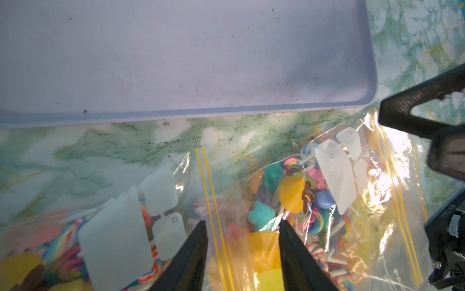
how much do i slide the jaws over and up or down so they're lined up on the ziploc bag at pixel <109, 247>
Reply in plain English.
Aiming the tool tip at the ziploc bag at pixel <109, 247> without moving forward requires 8.1cm to the left and 1.4cm down.
